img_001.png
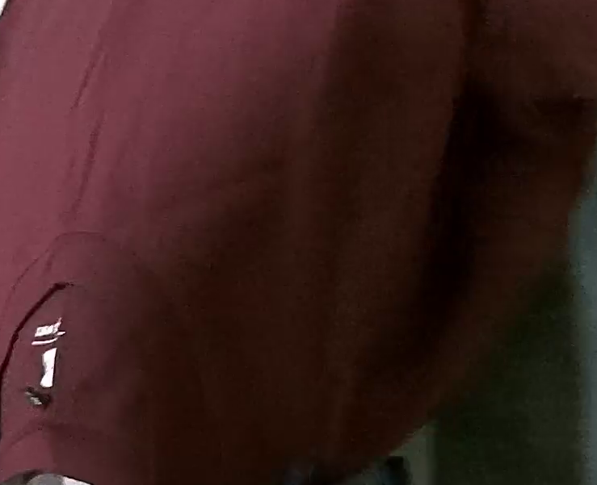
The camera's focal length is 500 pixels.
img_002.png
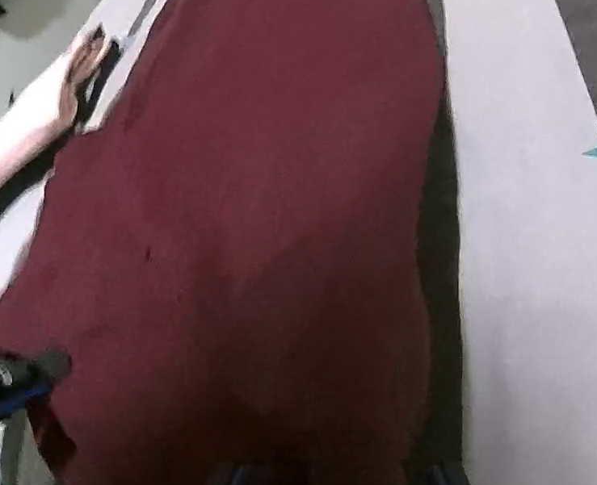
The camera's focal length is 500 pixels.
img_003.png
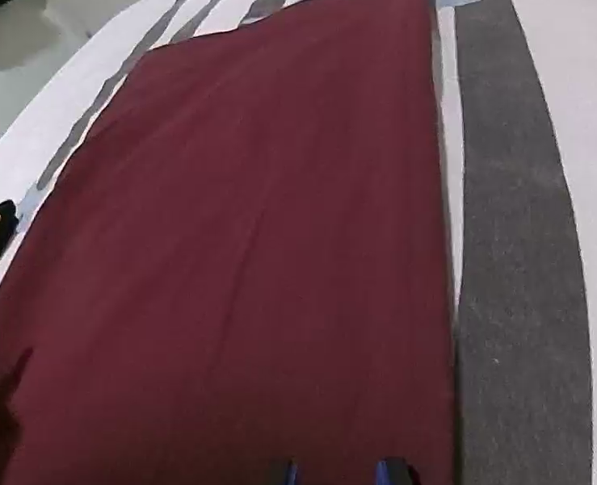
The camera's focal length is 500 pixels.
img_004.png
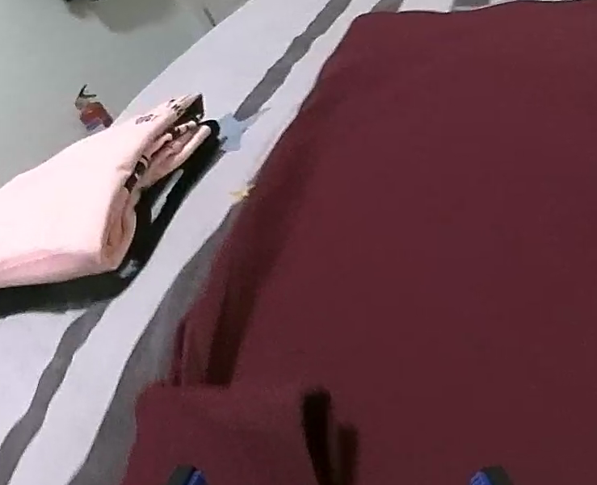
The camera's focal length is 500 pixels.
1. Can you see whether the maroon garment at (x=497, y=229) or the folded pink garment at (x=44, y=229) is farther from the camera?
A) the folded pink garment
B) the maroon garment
A) the folded pink garment
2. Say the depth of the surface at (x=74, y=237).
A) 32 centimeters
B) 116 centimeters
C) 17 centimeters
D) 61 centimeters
A) 32 centimeters
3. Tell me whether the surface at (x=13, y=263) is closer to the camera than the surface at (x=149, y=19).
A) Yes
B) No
A) Yes
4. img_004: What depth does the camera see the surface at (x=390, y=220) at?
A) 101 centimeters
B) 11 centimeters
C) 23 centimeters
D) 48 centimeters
C) 23 centimeters
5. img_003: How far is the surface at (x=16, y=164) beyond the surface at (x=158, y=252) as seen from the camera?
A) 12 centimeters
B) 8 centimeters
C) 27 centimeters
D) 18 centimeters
C) 27 centimeters
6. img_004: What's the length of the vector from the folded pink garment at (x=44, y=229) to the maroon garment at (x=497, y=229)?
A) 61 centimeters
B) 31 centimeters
B) 31 centimeters
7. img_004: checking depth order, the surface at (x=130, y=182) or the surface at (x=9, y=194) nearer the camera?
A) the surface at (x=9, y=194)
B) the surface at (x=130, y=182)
B) the surface at (x=130, y=182)
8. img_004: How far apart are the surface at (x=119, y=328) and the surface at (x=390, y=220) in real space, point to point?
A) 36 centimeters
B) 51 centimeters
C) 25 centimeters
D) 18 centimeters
D) 18 centimeters
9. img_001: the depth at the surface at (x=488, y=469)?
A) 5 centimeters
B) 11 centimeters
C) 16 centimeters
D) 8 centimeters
B) 11 centimeters
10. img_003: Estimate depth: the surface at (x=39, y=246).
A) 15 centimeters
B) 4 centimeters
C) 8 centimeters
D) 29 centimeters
D) 29 centimeters
